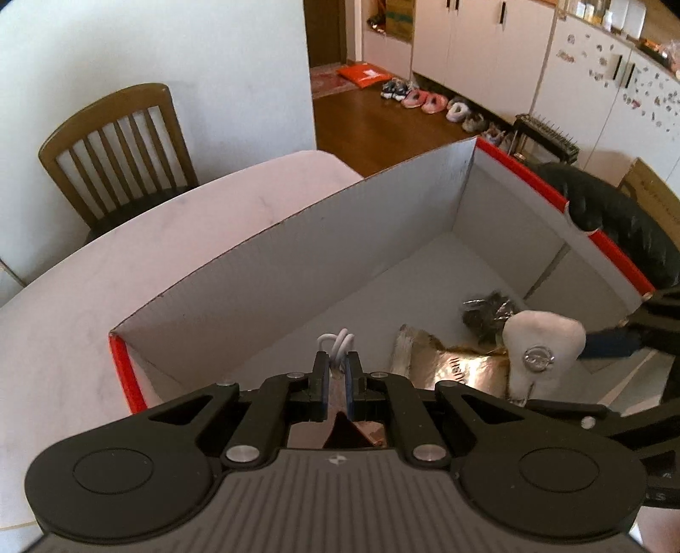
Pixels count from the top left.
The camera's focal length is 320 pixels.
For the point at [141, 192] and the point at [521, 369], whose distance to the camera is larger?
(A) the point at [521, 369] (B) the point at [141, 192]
B

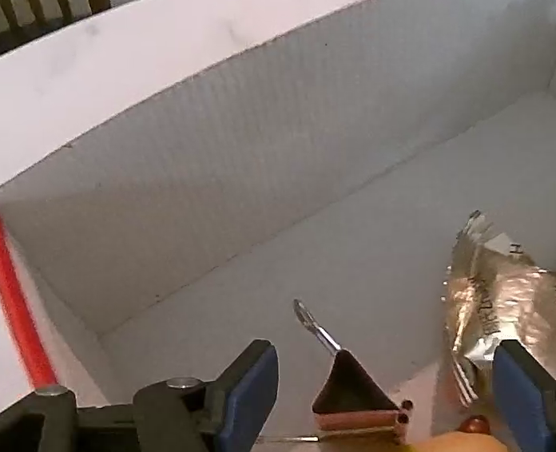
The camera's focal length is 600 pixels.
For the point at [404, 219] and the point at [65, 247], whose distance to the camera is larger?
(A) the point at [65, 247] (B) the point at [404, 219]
B

